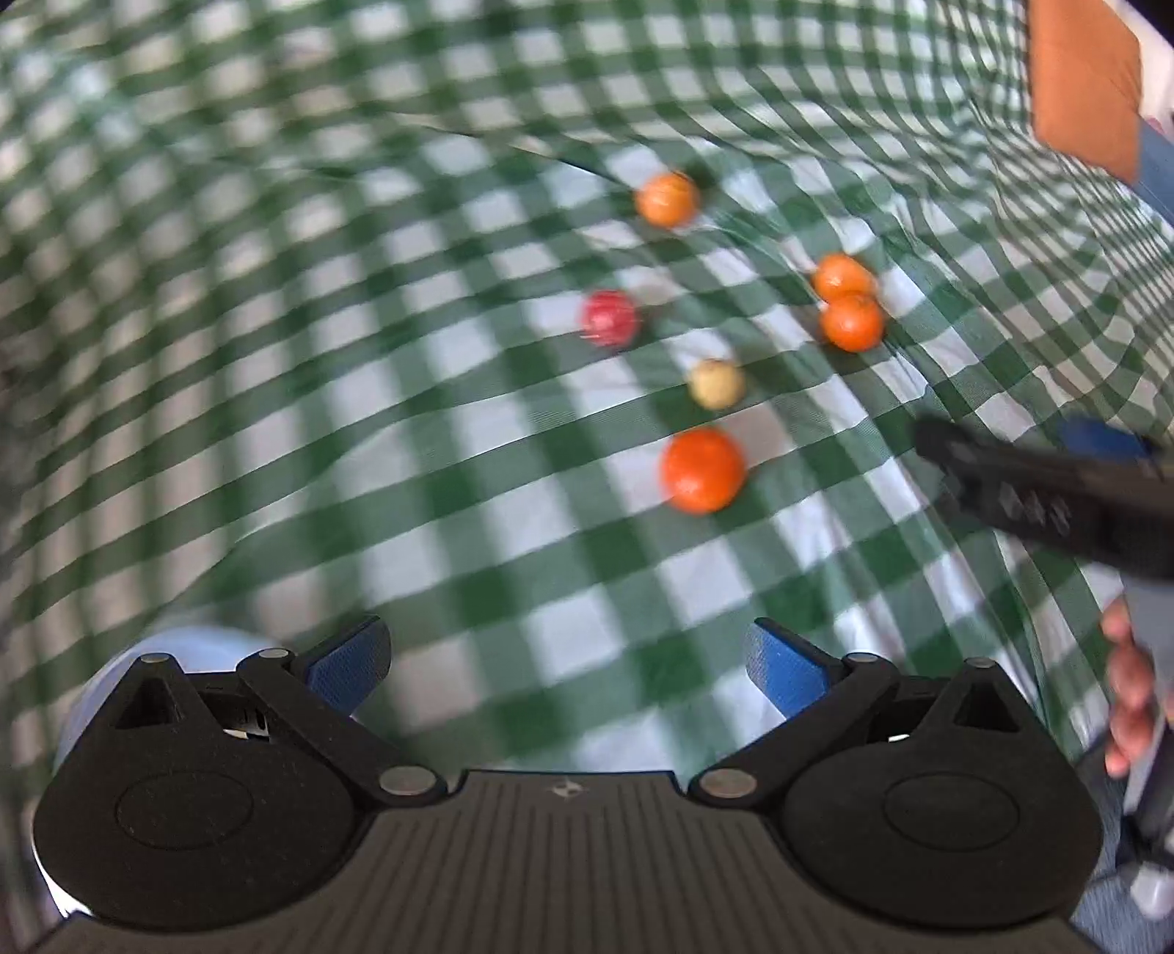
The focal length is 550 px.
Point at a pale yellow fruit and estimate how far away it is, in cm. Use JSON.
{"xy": [716, 382], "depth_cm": 24.8}
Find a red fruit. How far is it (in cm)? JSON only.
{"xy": [610, 317], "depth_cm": 26.8}
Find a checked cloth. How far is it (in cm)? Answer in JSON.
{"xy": [367, 293], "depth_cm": 30.9}
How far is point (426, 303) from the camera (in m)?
0.301
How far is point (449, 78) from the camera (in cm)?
32.6
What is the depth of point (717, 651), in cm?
20.3
